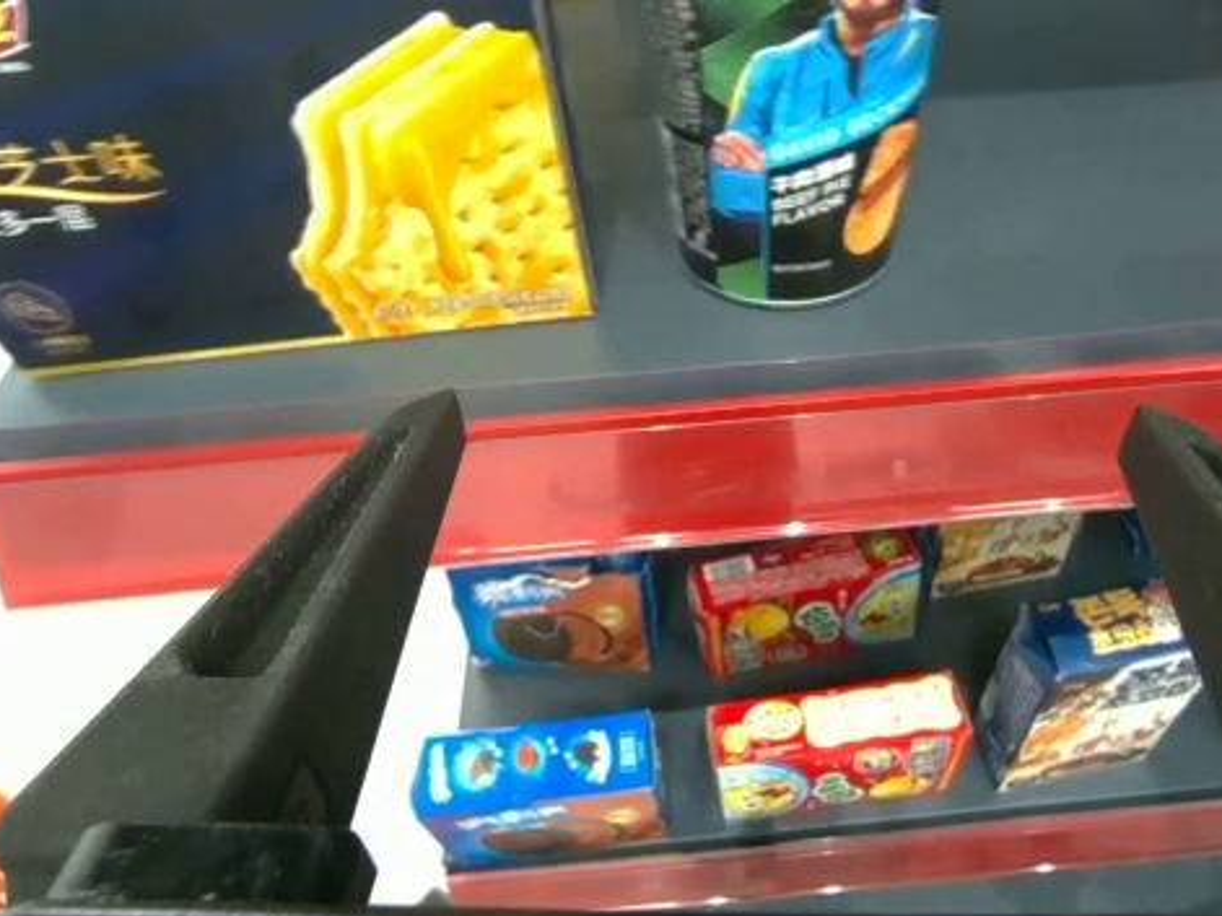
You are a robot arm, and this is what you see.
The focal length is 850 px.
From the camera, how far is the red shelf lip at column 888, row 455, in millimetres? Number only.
226
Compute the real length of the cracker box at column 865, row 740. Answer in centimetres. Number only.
14.2
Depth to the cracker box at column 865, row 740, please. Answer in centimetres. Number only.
46.6
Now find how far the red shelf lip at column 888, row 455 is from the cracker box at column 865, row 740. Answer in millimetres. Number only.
286
